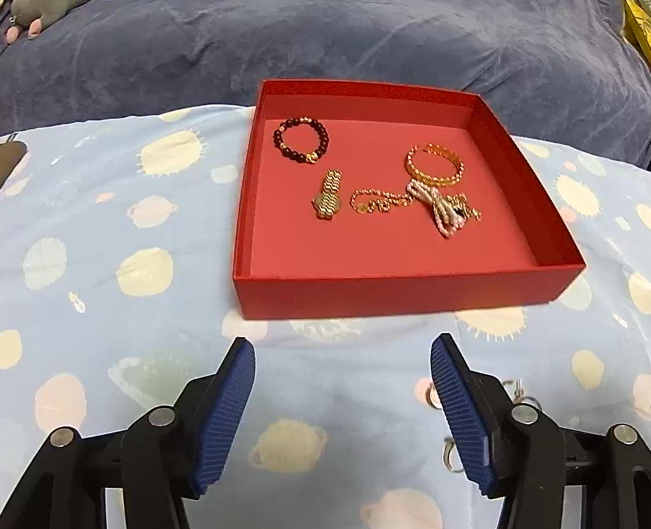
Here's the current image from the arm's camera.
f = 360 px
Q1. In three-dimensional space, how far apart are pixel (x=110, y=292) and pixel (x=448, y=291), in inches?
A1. 9.2 in

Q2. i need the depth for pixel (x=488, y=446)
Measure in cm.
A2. 6.9 cm

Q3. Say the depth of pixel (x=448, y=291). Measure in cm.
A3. 21.9 cm

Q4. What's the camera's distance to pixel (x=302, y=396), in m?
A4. 0.204 m

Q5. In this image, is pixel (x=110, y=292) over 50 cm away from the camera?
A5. no

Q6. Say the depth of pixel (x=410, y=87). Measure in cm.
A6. 34.4 cm

